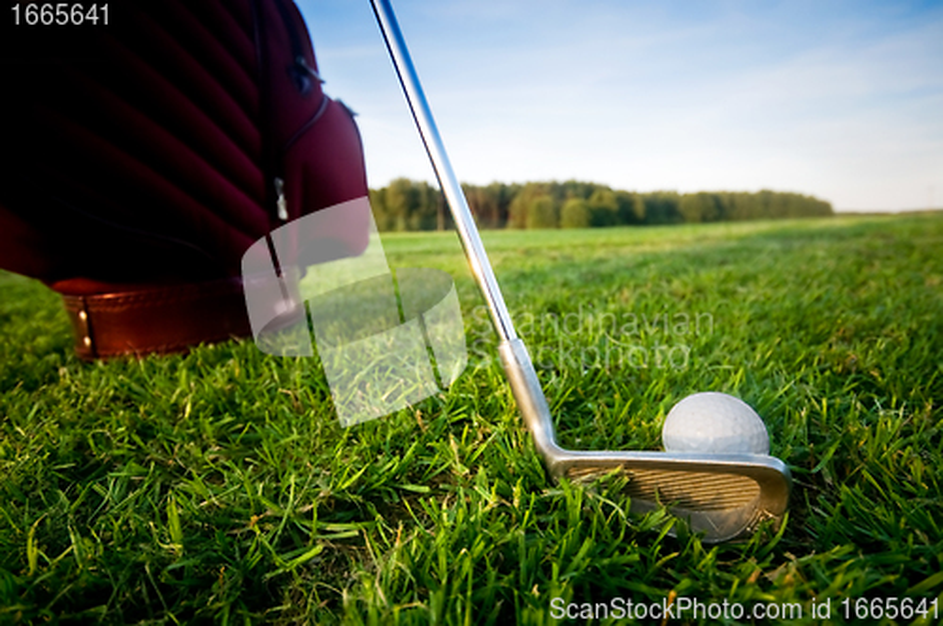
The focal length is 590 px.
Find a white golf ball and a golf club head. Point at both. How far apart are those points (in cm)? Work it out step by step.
White golf ball: pixel (715, 427), depth ≈ 23.5 cm
Golf club head: pixel (661, 476), depth ≈ 21.5 cm
Offset in the image plane ≈ 3.2 cm
Depth offset = 23.5 - 21.5 = 2.0 cm
Distance = √(offset in the image plane² + depth offset²) = √(3.2² + 2.0²) = 3.8 cm
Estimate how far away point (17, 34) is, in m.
0.277
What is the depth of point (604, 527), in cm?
21.0
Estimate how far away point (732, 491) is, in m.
0.208
